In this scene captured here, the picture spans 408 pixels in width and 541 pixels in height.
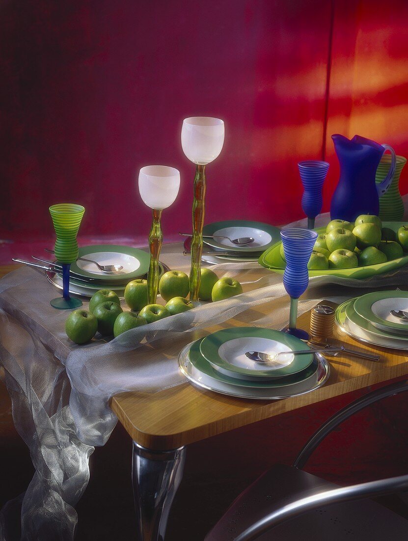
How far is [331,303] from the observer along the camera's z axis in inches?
57.0

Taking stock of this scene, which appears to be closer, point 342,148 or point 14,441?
point 342,148

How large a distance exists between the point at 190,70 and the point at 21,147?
925 millimetres

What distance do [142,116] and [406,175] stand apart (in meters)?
1.32

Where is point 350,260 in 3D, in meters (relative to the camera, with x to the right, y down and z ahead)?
(0.37, -0.02, 1.52)

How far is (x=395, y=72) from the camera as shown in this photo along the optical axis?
290 cm

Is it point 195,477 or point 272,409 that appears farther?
point 195,477

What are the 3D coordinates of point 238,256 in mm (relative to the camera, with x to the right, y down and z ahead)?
(98, -38, 1709)

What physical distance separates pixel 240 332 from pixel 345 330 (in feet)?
0.77

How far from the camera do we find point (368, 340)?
124 cm

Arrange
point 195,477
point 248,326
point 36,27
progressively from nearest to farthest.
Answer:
point 248,326, point 195,477, point 36,27

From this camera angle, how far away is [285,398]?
1.03 meters

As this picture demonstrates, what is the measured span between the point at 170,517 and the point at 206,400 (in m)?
0.98

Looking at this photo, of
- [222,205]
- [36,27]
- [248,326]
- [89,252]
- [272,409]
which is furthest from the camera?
[222,205]

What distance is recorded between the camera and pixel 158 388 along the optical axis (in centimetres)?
106

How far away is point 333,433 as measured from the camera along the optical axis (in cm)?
232

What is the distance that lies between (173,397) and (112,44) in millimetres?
2261

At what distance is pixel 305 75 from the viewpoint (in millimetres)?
3328

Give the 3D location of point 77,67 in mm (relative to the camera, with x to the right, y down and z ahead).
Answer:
(-591, -944, 2844)

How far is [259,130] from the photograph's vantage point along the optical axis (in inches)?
133

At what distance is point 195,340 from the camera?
1.23m

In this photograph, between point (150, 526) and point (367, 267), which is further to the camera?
point (367, 267)

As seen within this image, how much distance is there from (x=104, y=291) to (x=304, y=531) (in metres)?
0.63
